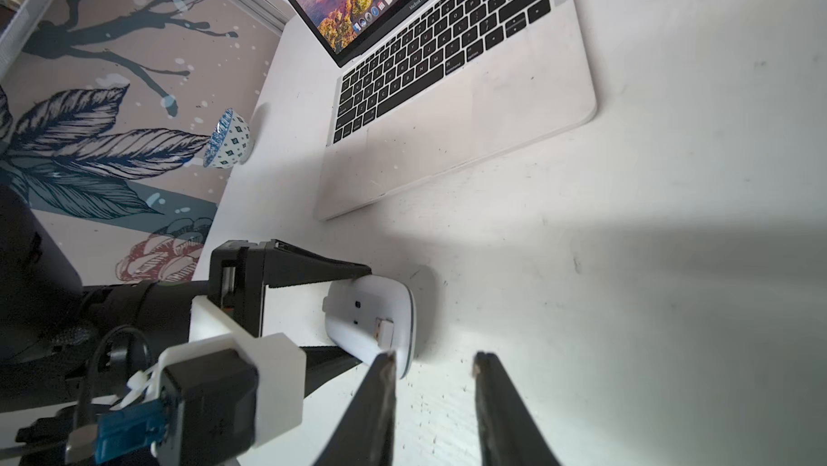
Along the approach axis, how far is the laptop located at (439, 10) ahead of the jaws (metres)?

It's 0.308 m.

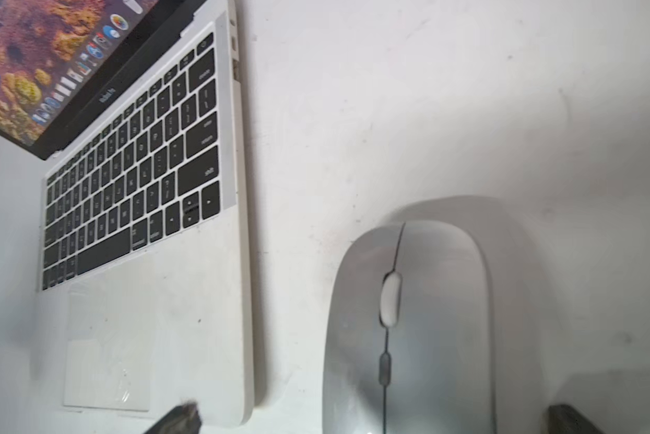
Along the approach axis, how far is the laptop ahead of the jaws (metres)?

It's 0.194 m.

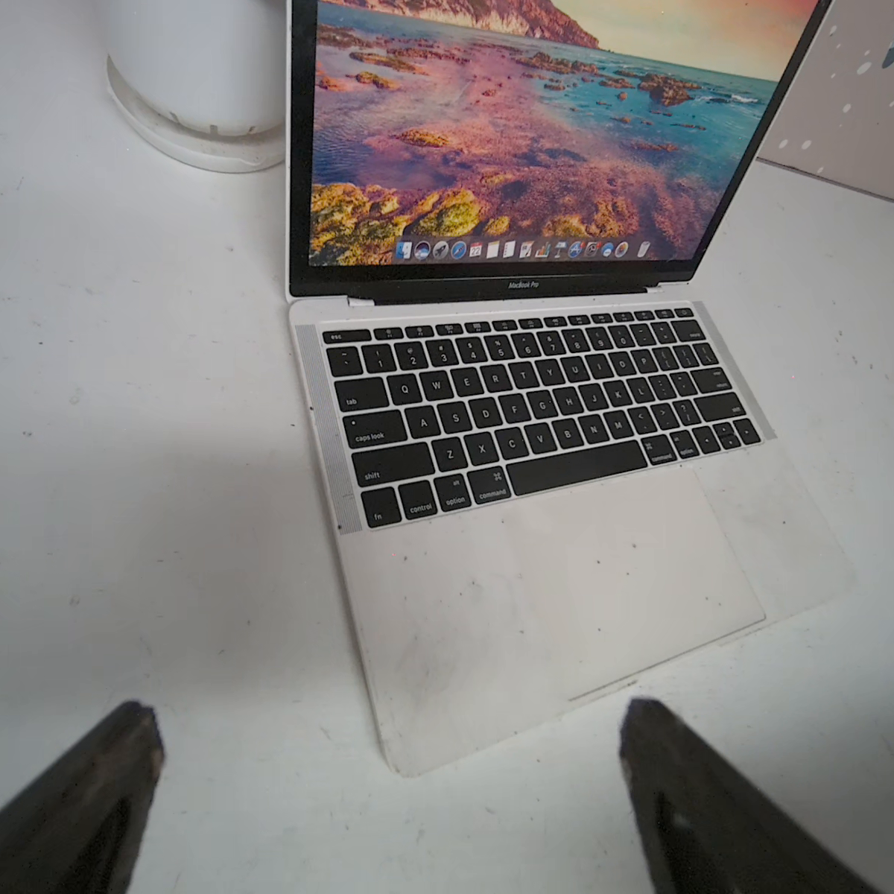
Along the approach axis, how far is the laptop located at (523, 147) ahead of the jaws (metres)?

It's 0.226 m.

